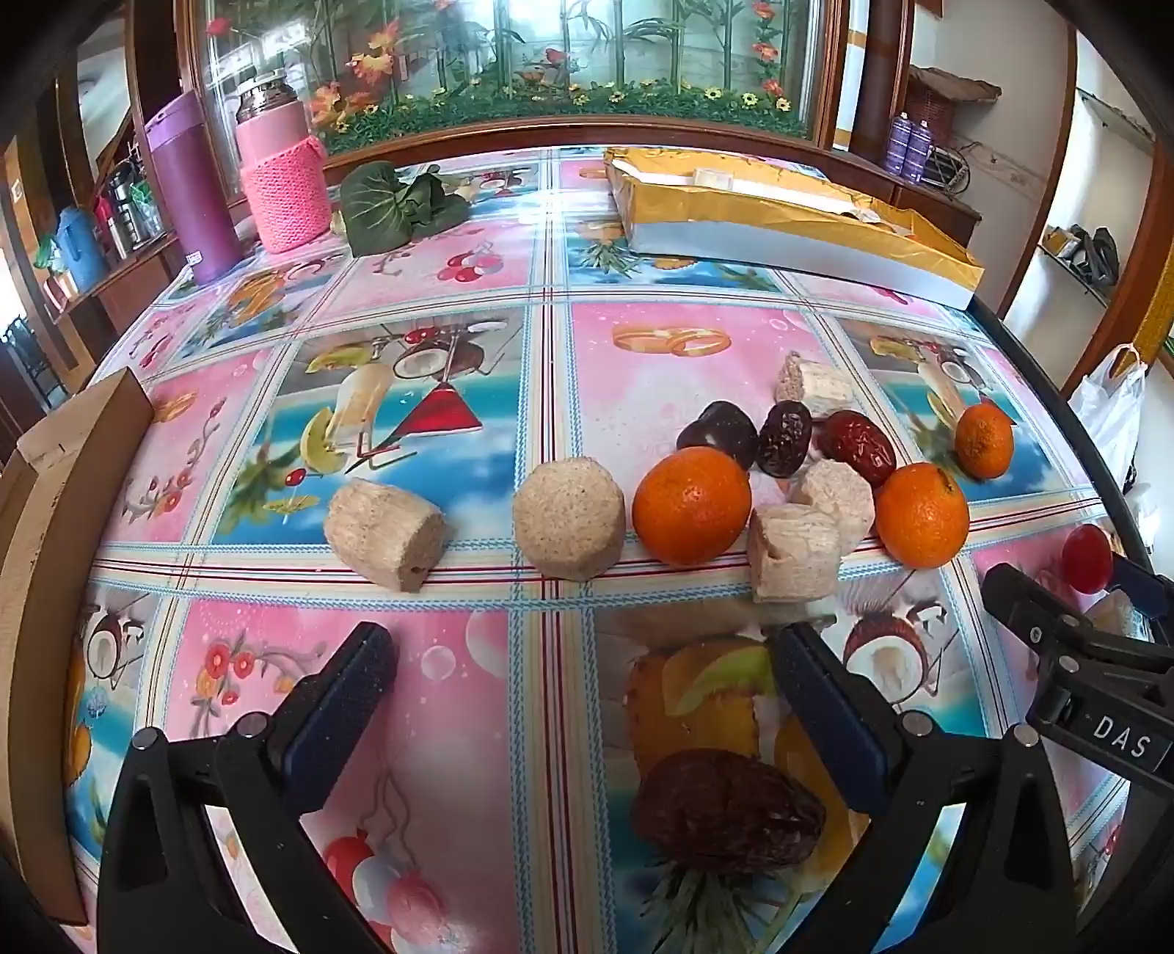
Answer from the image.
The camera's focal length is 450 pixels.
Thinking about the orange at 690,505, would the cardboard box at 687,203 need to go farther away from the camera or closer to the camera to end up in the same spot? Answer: Closer.
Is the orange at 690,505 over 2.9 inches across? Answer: No.
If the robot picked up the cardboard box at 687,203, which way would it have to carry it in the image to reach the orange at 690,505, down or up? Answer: Down.
